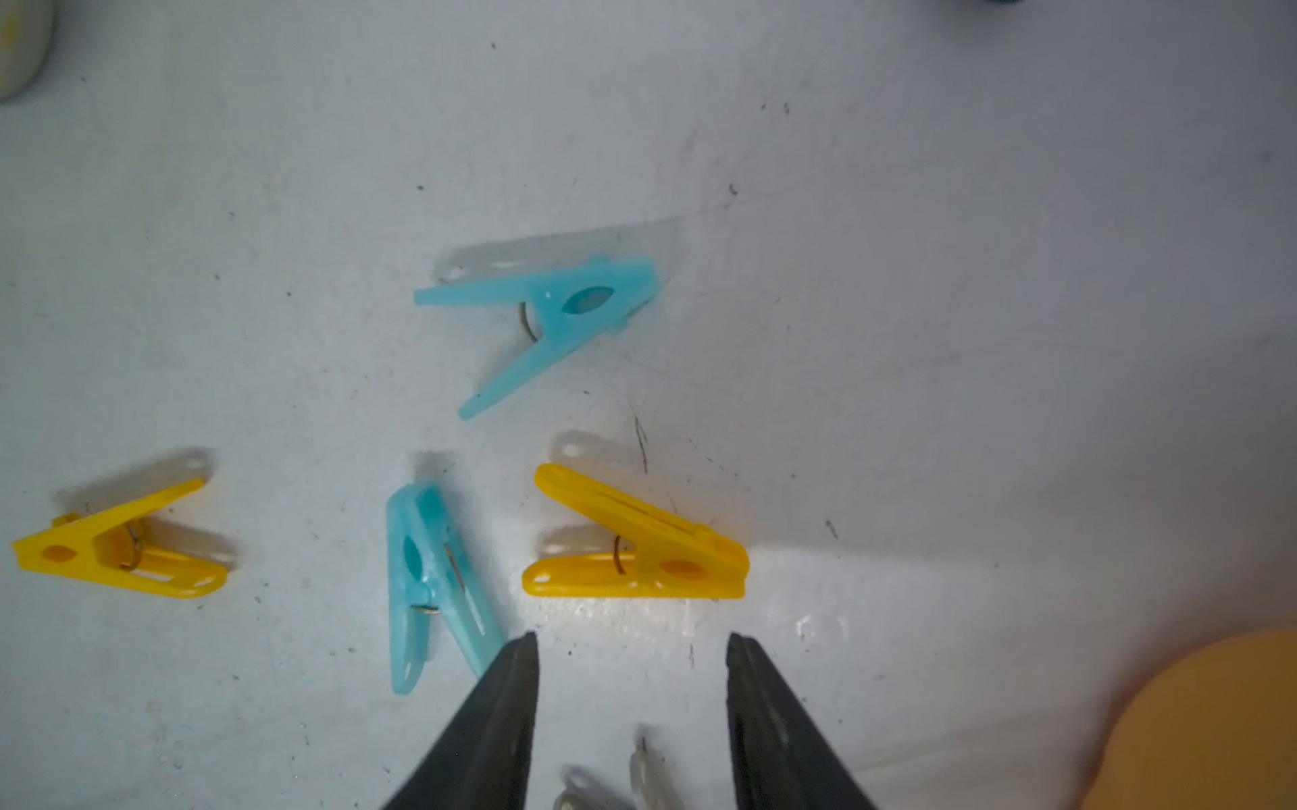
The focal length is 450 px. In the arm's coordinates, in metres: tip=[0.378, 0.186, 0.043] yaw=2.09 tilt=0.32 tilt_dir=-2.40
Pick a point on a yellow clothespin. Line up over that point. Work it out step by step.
Yellow clothespin: at (681, 563)
Going straight down, the gripper lands at: (643, 609)
Error right in the picture ≈ 0.009 m
Error up in the picture ≈ 0.012 m
Picture right, in the arm's axes = (cos(yaw), sin(yaw)) = (cos(2.09), sin(2.09)) = (-0.496, 0.868)
Picture up, in the arm's axes = (-sin(yaw), cos(yaw)) = (-0.868, -0.496)
Move = error right × picture right + error up × picture up = 0.009 × (-0.496, 0.868) + 0.012 × (-0.868, -0.496) = (-0.015, 0.002) m
Target = tip + move = (0.378, 0.186) + (-0.015, 0.002) = (0.363, 0.188) m
Distance to move = √((-0.015)² + 0.002²) = 0.015 m
Already lined up (within 0.02 m)? 0.015 < 0.02, so yes
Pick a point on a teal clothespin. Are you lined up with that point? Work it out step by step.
Teal clothespin: at (434, 583)
Going straight down, the gripper lands at: (643, 609)
Error right in the picture ≈ -0.054 m
Error up in the picture ≈ 0.003 m
Picture right, in the arm's axes = (cos(yaw), sin(yaw)) = (cos(2.09), sin(2.09)) = (-0.496, 0.868)
Picture up, in the arm's axes = (-sin(yaw), cos(yaw)) = (-0.868, -0.496)
Move = error right × picture right + error up × picture up = -0.054 × (-0.496, 0.868) + 0.003 × (-0.868, -0.496) = (0.024, -0.048) m
Target = tip + move = (0.378, 0.186) + (0.024, -0.048) = (0.402, 0.138) m
Distance to move = √(0.024² + (-0.048)²) = 0.054 m
Lined up (within 0.02 m)? 0.054 ≥ 0.02, so no
